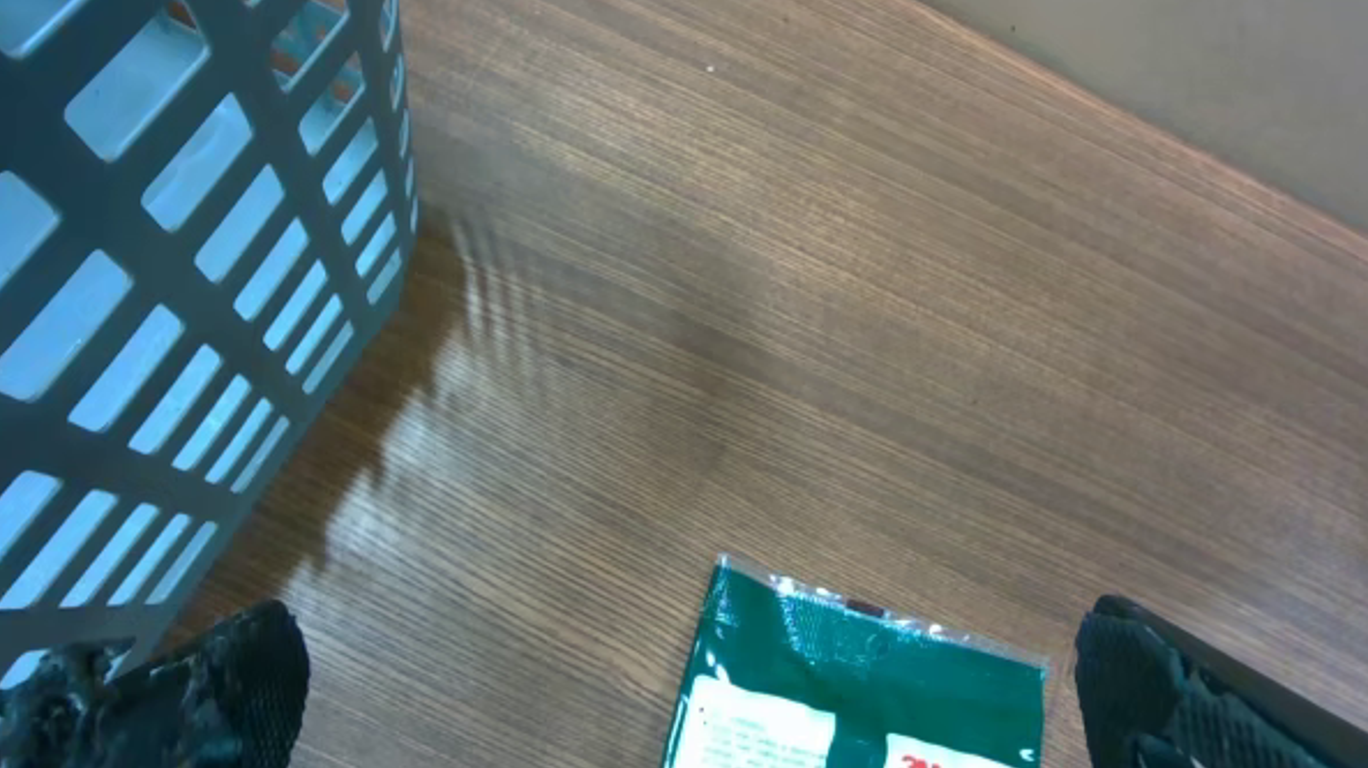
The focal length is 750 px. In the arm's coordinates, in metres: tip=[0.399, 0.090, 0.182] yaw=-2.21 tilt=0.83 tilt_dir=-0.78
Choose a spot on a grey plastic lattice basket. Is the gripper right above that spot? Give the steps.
Grey plastic lattice basket: at (190, 204)
Spot straight below the gripper: (613, 657)
Gap right in the picture ≈ -0.094 m
Gap up in the picture ≈ 0.080 m
Picture right, in the arm's axes = (cos(yaw), sin(yaw)) = (cos(-2.21), sin(-2.21)) = (-0.597, -0.803)
Picture up, in the arm's axes = (-sin(yaw), cos(yaw)) = (0.803, -0.597)
Move = gap right × picture right + gap up × picture up = -0.094 × (-0.597, -0.803) + 0.080 × (0.803, -0.597) = (0.120, 0.028) m
New position = tip + move = (0.399, 0.090) + (0.120, 0.028) = (0.519, 0.118) m
Distance to move = √(0.120² + 0.028²) = 0.123 m
Lined up (within 0.02 m)? 0.123 ≥ 0.02, so no
